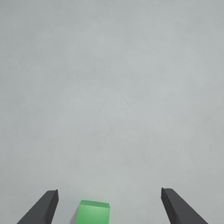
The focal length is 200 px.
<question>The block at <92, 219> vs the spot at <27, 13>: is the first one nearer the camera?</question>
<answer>Yes</answer>
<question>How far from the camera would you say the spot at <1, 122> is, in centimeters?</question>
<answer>22.6</answer>
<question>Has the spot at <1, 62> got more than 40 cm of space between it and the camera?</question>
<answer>No</answer>
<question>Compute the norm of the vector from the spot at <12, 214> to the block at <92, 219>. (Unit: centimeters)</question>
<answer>8.9</answer>
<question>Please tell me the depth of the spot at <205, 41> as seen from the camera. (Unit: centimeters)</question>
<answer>27.6</answer>
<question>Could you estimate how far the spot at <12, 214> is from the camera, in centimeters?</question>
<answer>20.0</answer>
